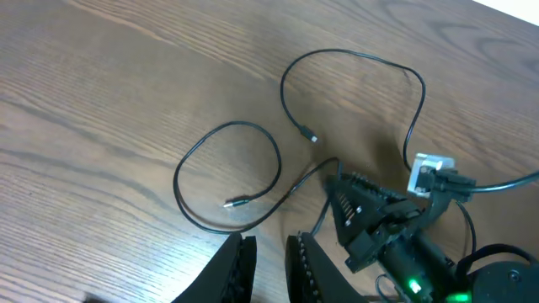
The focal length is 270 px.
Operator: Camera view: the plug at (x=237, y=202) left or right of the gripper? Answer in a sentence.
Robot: To center on the plug at (x=237, y=202), the arm must translate left.
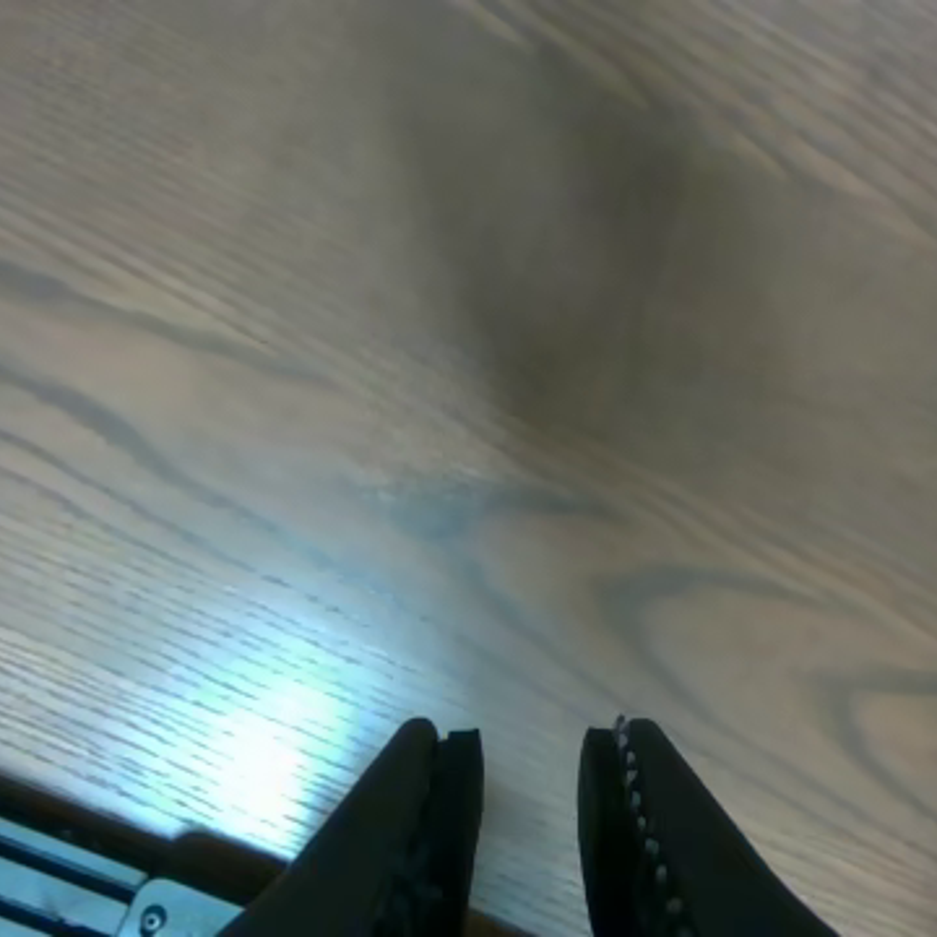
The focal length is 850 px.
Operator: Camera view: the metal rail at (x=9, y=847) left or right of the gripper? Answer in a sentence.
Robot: To center on the metal rail at (x=9, y=847), the arm must translate left.
